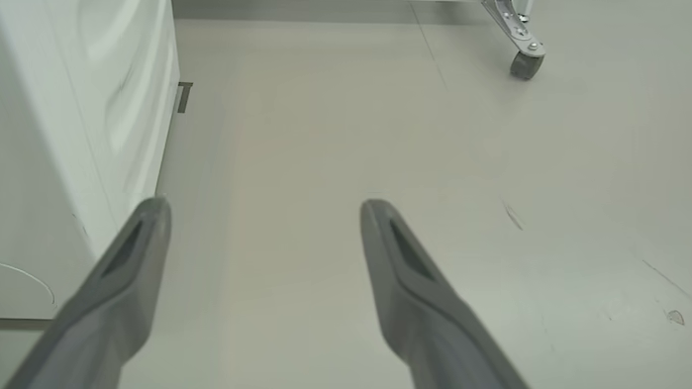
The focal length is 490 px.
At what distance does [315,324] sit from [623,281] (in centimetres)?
37.2

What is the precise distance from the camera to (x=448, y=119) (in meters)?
0.838

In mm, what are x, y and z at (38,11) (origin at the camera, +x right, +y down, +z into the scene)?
(-184, -112, 266)

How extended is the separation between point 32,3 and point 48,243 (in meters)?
0.188

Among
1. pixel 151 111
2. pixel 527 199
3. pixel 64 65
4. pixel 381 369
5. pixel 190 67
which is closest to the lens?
pixel 64 65

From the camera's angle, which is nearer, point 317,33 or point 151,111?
point 151,111

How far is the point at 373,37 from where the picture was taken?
102.4 cm

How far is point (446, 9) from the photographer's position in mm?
1157

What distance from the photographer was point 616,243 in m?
0.685

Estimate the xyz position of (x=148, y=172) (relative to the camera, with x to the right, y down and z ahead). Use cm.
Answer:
(-24.2, -2.8, 56.4)

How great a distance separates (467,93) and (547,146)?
0.166 meters

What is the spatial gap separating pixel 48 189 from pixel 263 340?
0.274 m

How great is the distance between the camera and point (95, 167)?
371 millimetres

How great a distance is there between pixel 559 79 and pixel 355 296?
0.641 metres

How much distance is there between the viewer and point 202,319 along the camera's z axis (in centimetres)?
50.5

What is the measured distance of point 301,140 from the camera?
0.751 m

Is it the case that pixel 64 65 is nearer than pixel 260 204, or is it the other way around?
pixel 64 65

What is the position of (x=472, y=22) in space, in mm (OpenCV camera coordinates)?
(259, -367, 1122)

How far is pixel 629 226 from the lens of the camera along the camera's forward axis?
2.331 ft

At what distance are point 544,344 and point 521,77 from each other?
1.818 feet

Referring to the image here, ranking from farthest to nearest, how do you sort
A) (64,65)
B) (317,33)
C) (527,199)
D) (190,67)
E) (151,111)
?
1. (317,33)
2. (190,67)
3. (527,199)
4. (151,111)
5. (64,65)

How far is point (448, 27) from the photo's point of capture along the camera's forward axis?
109.0 centimetres

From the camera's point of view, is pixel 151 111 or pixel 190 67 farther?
pixel 190 67
